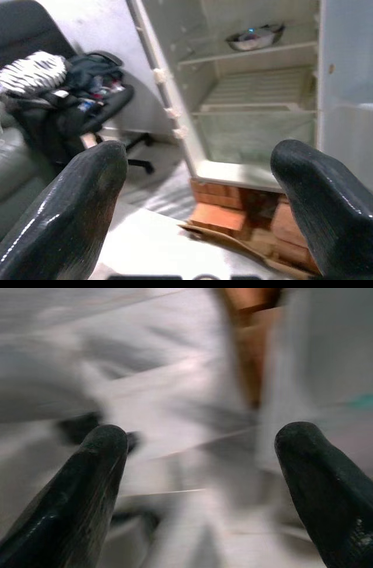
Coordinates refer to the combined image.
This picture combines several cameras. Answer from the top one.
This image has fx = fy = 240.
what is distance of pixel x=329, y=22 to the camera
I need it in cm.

I'd say 34 centimetres.

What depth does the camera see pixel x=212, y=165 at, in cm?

Roughly 94 centimetres.

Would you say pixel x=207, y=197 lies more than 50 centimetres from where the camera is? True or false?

True.

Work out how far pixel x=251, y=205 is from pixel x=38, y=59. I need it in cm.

Close to 120 centimetres.

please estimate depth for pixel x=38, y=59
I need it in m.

1.13 metres.

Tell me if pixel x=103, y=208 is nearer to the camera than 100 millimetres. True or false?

True.

